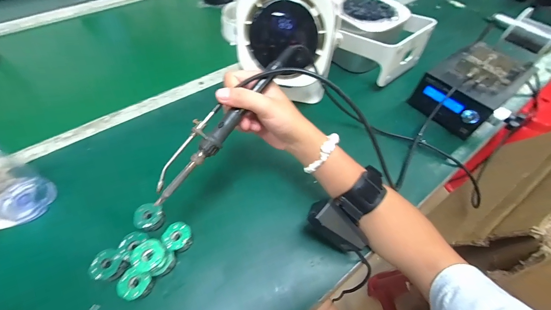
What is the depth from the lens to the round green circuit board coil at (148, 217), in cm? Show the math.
Edges: (133, 217), (164, 217)
Actual size parallel to the image plane ≈ 4.0 cm
Apparent size = 164 − 133 = 31 px
Focal length ≈ 250 px
Distance from the camera = focal length × actual size ÷ apparent size = 250 × 4.0 ÷ 31 = 32.3 cm
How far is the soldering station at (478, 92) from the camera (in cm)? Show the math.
Edges: (407, 102), (532, 68)
Actual size parallel to the image plane ≈ 23.9 cm
Apparent size = √((532 − 407)² + (102 − 68)²) = 130 px
Distance from the camera = focal length × actual size ÷ apparent size = 250 × 23.9 ÷ 130 = 46.0 cm
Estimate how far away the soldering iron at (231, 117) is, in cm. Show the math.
Edges: (292, 45), (160, 204)
Actual size parallel to the image plane ≈ 21.2 cm
Apparent size = √((292 − 160)² + (204 − 45)²) = 207 px
Distance from the camera = focal length × actual size ÷ apparent size = 250 × 21.2 ÷ 207 = 25.6 cm
